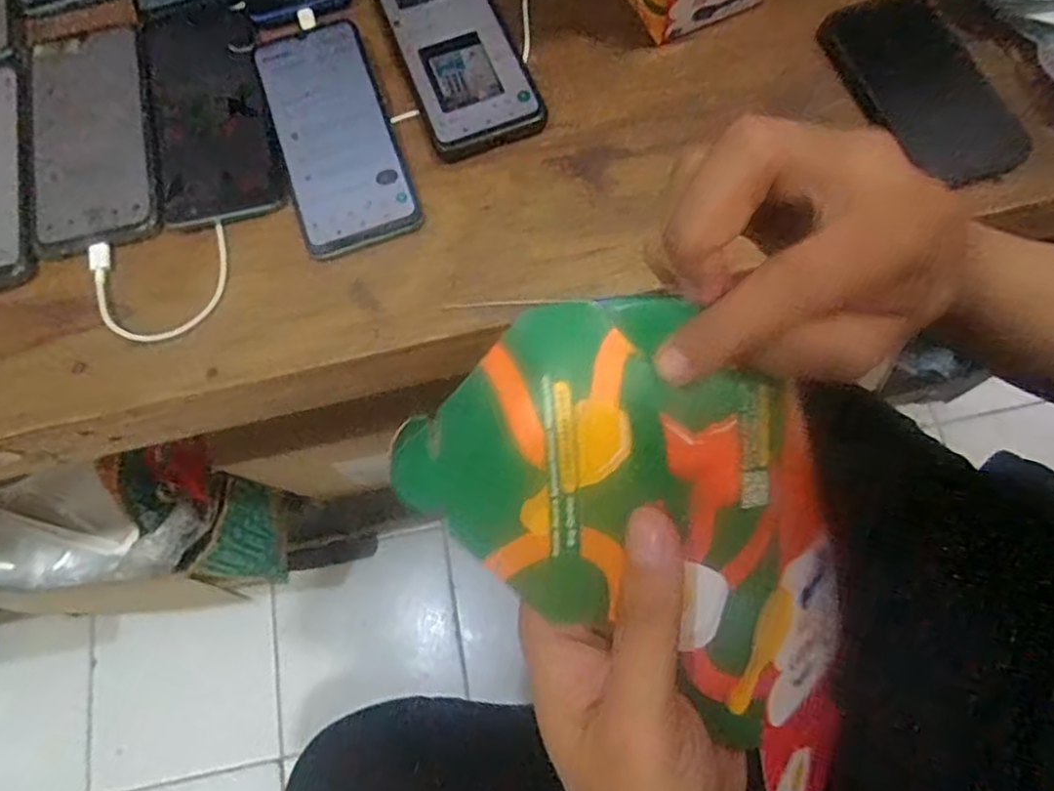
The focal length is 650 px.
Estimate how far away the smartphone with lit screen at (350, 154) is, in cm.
43.1
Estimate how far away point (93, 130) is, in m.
0.435
